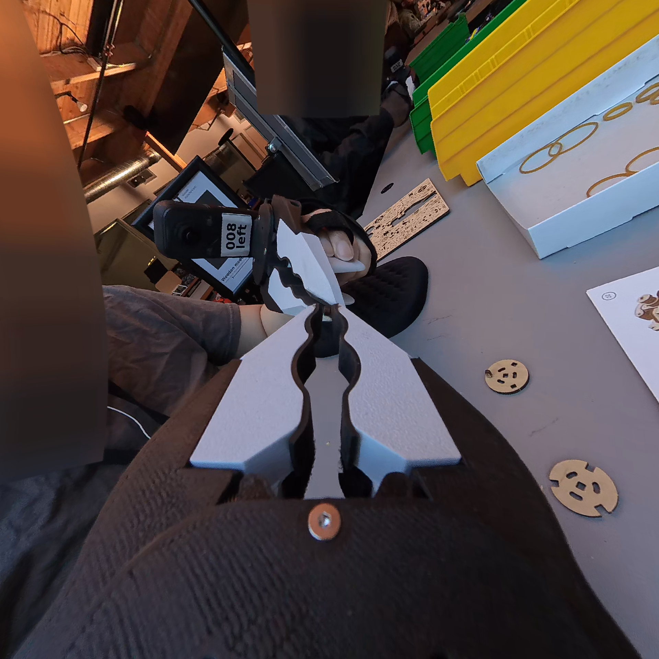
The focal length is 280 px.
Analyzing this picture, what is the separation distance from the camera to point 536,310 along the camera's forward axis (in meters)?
0.207

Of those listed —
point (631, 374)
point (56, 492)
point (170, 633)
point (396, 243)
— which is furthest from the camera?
point (396, 243)

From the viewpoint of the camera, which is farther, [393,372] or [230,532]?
[393,372]

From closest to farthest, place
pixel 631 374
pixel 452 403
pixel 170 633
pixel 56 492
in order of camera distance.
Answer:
pixel 170 633, pixel 452 403, pixel 631 374, pixel 56 492

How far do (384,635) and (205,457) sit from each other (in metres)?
0.047

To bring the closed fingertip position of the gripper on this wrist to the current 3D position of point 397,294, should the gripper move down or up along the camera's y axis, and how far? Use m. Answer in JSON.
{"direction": "up", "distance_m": 0.026}

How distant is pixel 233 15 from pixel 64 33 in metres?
2.063

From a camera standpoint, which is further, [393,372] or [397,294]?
[397,294]

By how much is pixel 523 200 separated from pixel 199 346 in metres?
0.465

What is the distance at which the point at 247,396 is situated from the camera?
3.19 inches

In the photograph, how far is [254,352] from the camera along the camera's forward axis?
0.099 meters

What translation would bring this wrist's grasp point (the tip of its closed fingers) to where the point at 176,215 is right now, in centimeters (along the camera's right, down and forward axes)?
(-11.8, -7.6, 6.4)

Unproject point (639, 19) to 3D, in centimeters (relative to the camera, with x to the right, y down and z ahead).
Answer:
(28.1, -28.1, 25.0)

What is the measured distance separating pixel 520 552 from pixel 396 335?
0.254m

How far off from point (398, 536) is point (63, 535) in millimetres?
354

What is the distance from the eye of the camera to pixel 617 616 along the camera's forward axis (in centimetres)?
10.7

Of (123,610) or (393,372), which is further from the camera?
(393,372)

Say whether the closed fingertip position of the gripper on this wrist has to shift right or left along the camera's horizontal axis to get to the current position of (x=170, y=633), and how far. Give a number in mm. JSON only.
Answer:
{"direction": "left", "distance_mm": 21}

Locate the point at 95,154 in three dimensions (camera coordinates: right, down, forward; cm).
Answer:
(-413.2, -308.8, 489.1)

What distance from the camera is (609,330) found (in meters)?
0.167

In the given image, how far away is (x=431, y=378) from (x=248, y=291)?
2.787ft

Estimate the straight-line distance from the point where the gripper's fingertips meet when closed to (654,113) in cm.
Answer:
34.9

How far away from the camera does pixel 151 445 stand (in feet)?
0.222

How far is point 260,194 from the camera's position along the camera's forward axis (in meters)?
1.176

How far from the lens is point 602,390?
0.152 m

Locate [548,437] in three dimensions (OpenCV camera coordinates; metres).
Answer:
(0.123, 0.060, 0.155)

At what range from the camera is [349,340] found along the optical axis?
0.341 ft
